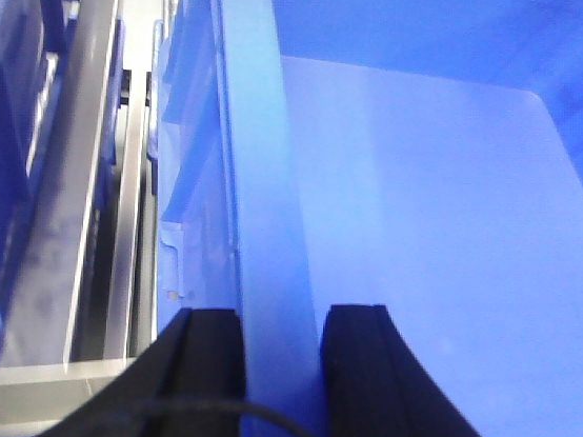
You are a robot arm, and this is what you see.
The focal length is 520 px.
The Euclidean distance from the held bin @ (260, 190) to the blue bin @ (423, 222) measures 241mm.
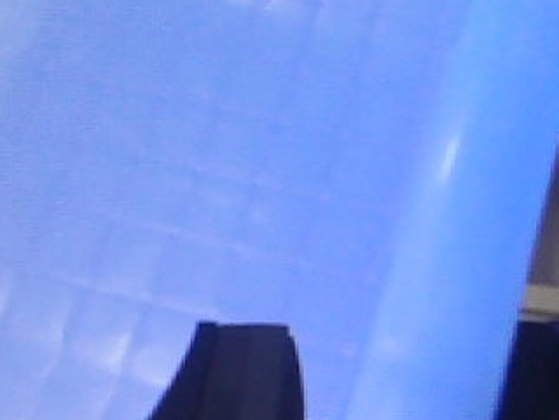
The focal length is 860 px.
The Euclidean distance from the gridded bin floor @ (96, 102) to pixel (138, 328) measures 75mm.
